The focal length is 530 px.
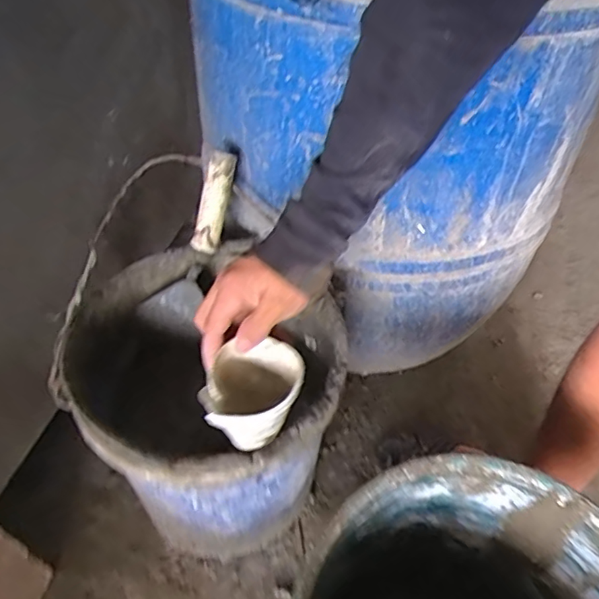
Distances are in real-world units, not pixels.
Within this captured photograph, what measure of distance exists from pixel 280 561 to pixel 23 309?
1.569 ft

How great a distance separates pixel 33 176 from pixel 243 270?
0.382m

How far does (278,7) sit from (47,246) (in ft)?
1.330

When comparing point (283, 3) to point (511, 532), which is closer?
point (283, 3)

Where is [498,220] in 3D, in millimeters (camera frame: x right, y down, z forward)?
(246, -98, 651)

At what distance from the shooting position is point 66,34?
59.1cm

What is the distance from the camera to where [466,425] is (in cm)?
87.8

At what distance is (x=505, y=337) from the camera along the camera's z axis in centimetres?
100.6

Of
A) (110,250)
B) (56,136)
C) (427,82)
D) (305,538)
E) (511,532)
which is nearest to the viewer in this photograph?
(427,82)

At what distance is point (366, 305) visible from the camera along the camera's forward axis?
0.725m

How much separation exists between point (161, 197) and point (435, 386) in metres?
0.597

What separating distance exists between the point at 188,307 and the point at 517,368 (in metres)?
0.629

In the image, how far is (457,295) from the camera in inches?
28.59

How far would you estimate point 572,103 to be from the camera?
0.568m

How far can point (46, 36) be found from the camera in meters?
0.561

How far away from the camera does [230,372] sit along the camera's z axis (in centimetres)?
44.7

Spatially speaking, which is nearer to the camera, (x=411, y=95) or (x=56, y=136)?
(x=411, y=95)

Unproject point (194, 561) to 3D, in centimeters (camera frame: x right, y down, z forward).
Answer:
(-14.2, 35.2, 70.8)

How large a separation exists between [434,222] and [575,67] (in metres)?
0.208

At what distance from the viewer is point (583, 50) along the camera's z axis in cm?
52.5

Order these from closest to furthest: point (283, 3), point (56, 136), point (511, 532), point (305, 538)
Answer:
point (283, 3)
point (511, 532)
point (56, 136)
point (305, 538)

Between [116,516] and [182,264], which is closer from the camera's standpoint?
[182,264]

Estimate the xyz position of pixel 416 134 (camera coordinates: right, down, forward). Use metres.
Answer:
(0.089, -0.125, 0.399)
